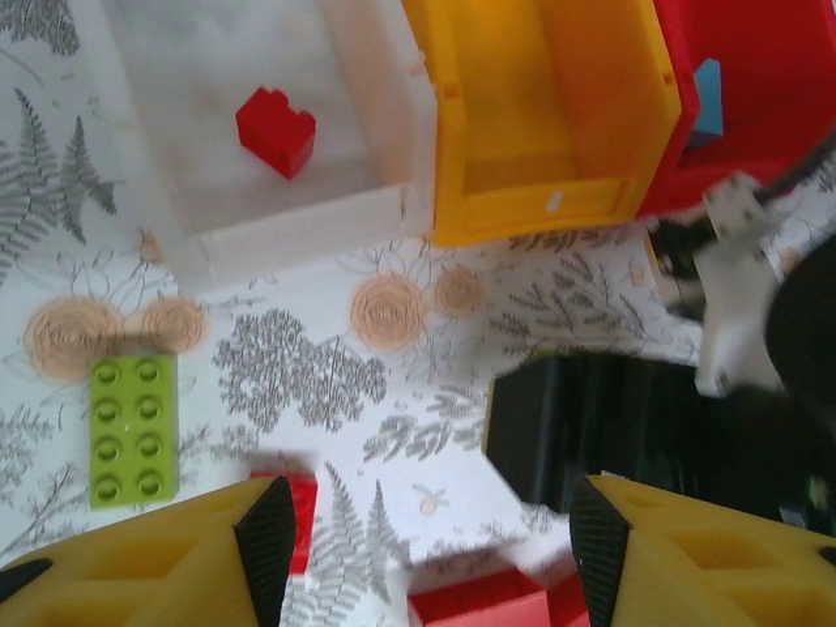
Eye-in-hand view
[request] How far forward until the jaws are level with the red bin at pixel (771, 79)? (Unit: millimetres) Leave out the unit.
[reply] 272
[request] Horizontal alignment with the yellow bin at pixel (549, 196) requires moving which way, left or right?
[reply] right
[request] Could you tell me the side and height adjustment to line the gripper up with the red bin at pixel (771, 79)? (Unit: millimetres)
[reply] 211 right, then 67 up
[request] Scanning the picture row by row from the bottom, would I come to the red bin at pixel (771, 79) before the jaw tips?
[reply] no
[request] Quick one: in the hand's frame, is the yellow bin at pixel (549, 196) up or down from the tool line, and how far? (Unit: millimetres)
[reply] 13 up
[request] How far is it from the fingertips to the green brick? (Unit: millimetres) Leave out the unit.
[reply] 177
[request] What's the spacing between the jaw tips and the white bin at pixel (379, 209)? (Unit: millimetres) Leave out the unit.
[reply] 166
